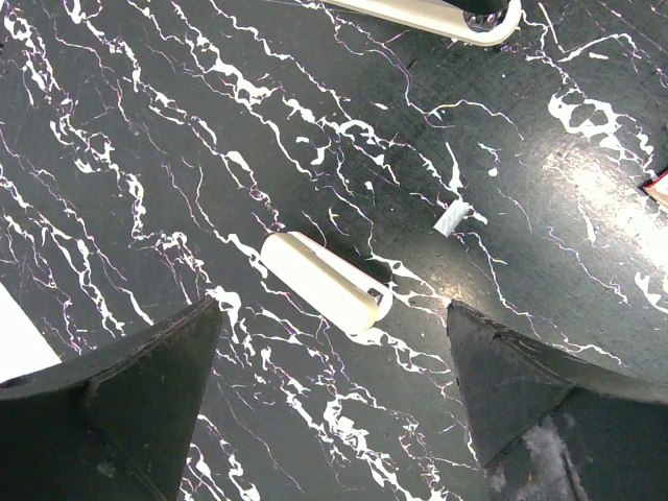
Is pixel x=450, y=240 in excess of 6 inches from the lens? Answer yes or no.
yes

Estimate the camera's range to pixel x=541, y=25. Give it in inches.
about 10.3 inches

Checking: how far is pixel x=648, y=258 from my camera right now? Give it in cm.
about 25.7 centimeters

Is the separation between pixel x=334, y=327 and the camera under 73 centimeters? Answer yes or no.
yes

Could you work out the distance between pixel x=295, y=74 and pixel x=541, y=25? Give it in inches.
about 7.0 inches

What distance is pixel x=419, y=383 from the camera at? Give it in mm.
about 325 millimeters

